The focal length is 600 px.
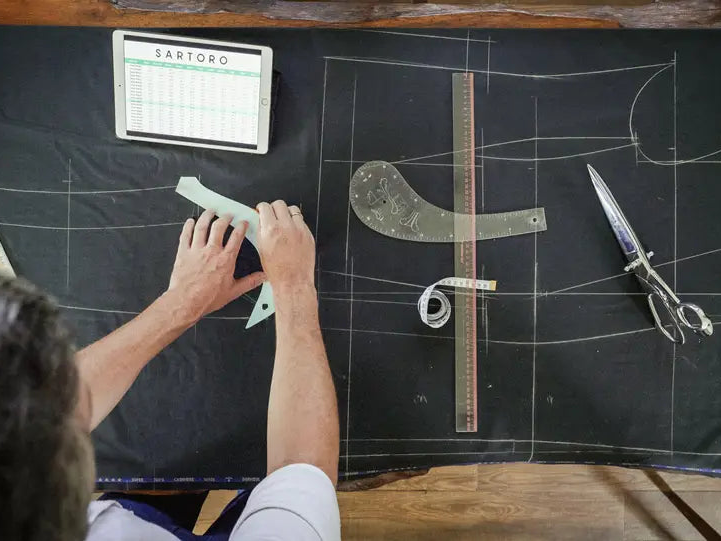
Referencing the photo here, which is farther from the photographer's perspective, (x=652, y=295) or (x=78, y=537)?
(x=652, y=295)

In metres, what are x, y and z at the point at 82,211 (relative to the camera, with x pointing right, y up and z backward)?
(-0.59, 0.13, -1.26)

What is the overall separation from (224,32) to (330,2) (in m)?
0.24

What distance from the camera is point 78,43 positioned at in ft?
4.16

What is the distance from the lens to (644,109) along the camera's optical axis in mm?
1296

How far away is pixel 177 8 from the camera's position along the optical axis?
4.20ft

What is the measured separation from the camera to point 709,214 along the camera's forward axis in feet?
4.24

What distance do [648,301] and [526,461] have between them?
0.42m

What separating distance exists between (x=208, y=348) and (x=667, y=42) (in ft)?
3.81

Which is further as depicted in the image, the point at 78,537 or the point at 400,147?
the point at 400,147

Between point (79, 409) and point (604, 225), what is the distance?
1067 millimetres

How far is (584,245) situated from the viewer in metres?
1.28

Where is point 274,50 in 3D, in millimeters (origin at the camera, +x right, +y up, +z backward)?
(-183, 468, -1275)

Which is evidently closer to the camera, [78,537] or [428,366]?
[78,537]

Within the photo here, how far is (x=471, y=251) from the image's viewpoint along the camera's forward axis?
1273 mm

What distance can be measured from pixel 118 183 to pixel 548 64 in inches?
37.3

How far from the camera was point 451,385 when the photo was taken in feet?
4.13

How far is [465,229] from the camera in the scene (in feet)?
4.19

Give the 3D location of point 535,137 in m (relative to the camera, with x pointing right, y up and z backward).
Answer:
(0.37, 0.28, -1.29)

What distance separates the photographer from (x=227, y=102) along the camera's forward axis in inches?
49.0

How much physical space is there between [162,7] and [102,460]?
38.0 inches
